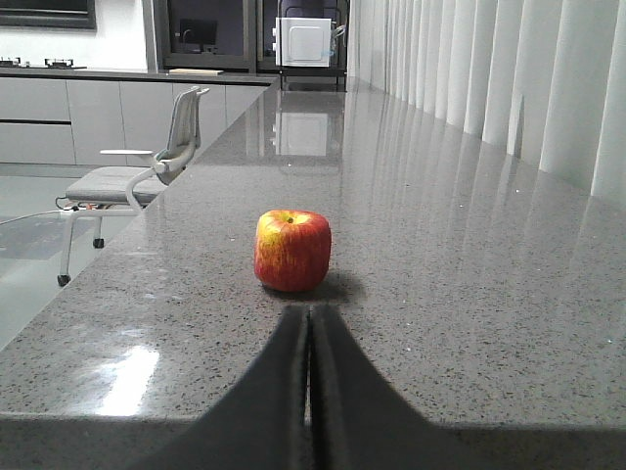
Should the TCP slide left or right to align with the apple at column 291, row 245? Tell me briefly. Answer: Should be left.
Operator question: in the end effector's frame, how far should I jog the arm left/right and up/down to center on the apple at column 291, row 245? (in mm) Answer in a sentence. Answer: Shift 14 millimeters to the left and 92 millimeters down.
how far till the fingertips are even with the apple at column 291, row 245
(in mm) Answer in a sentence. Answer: It's 260 millimeters.
